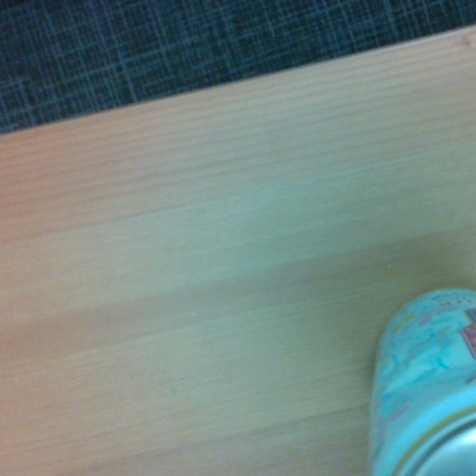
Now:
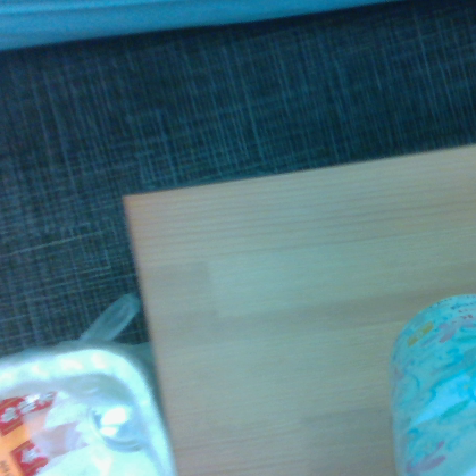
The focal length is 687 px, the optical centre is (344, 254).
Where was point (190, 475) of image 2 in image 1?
out of view
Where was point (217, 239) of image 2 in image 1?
out of view
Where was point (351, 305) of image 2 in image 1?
[131, 306]
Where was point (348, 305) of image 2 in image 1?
[126, 306]
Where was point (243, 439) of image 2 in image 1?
out of view
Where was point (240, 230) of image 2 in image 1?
out of view
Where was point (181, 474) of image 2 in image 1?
out of view
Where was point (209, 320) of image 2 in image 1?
out of view
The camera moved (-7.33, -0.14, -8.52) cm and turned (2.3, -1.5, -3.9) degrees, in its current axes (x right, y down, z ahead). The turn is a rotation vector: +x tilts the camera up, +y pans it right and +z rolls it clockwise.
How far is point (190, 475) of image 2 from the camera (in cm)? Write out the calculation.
Match in image 1: out of view, so can't triangulate
Depth ≈ 34.3 cm
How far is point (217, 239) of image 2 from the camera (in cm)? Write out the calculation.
Match in image 1: out of view, so can't triangulate
Depth ≈ 32.9 cm
